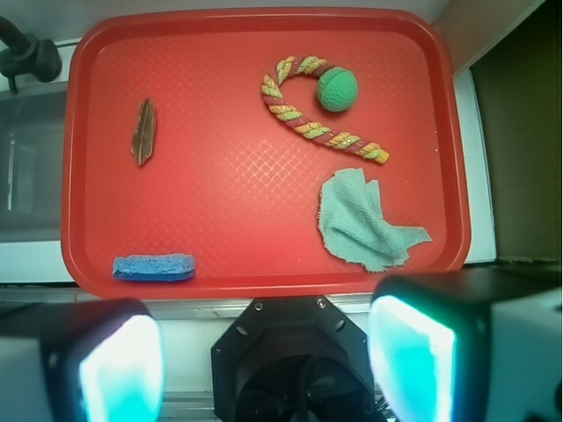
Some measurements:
Q: How far does the point at 33,155 sit from the point at 310,122?
A) 43.4 cm B) 95.2 cm C) 29.3 cm D) 64.3 cm
A: C) 29.3 cm
Q: Give the depth of the point at 47,42 relative to the camera.
A) 17.4 cm B) 28.8 cm C) 47.6 cm D) 78.7 cm
A: B) 28.8 cm
Q: How far is the point at 33,155 from where the picture was taken?
A) 63.1 cm B) 29.2 cm
A: B) 29.2 cm
Q: Is distance camera to the point at 310,122 smaller than 70 cm?
A) No B) Yes
A: B) Yes
Q: If I'm looking through this camera, how far away is the point at 318,287?
A) 27.3 cm B) 13.2 cm C) 56.3 cm
A: A) 27.3 cm
Q: How much distance lies between the point at 318,287 and the point at 286,248, point to point?
A) 3.3 cm B) 2.2 cm C) 4.8 cm D) 1.5 cm
A: C) 4.8 cm
Q: Can you tell how far the point at 286,248 is from the camera?
A) 28.9 cm B) 54.2 cm C) 101.6 cm
A: A) 28.9 cm
